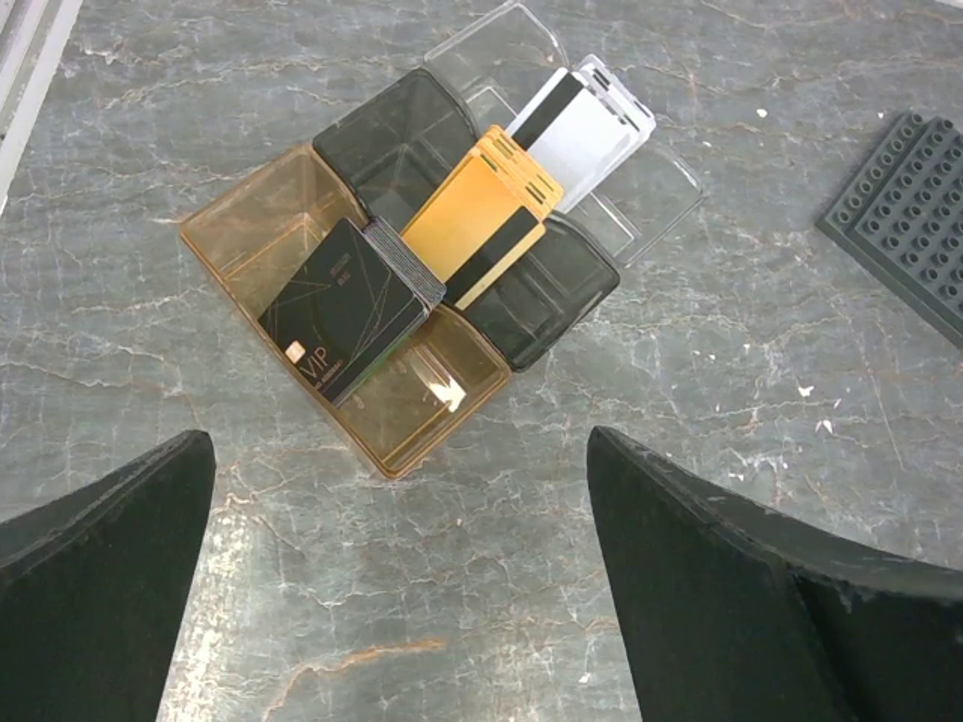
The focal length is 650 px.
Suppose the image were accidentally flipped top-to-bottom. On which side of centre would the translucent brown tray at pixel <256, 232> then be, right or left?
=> Left
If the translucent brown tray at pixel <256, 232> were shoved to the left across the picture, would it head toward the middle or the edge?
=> The edge
